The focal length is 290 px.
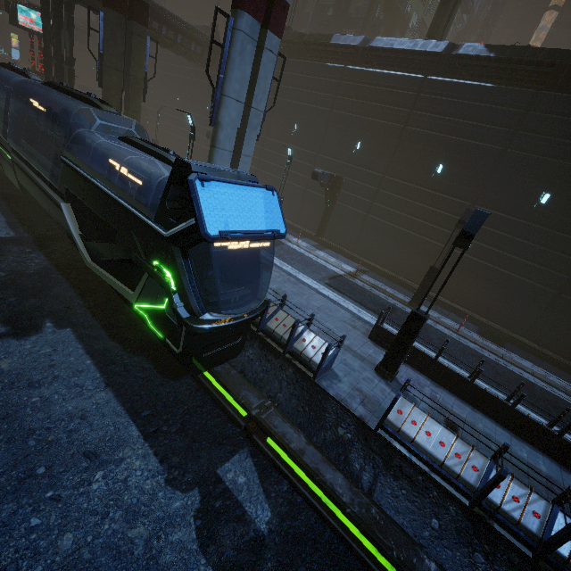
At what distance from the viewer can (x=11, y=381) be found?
6750 millimetres

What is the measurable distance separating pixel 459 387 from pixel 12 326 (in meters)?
13.9

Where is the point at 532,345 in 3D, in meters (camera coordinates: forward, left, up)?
(16.09, -13.91, -3.39)

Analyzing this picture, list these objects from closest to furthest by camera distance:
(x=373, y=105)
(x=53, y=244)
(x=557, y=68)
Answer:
(x=53, y=244) → (x=557, y=68) → (x=373, y=105)

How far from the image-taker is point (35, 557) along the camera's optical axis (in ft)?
14.6

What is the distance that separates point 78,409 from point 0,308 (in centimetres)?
477

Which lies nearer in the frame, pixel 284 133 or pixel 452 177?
pixel 452 177

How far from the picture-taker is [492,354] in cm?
1355

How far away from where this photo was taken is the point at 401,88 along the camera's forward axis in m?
18.6

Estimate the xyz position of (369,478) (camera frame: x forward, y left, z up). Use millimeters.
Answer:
(6914, -2042, -4678)

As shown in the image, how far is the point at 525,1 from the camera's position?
55.5 metres

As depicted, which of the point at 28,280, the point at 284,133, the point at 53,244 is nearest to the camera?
the point at 28,280

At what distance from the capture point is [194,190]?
5.38 m

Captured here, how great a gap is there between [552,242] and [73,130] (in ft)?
73.8

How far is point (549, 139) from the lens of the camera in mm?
14766

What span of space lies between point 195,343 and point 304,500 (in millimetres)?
4284

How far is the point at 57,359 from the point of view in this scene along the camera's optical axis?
7.64m

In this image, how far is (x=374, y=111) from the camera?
65.0ft

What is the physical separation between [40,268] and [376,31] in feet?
127

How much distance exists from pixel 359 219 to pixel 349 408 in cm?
1673

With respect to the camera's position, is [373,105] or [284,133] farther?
[284,133]

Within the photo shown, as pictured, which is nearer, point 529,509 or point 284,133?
point 529,509

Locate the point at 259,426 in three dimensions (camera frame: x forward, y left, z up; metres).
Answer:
(7.56, 0.70, -3.74)
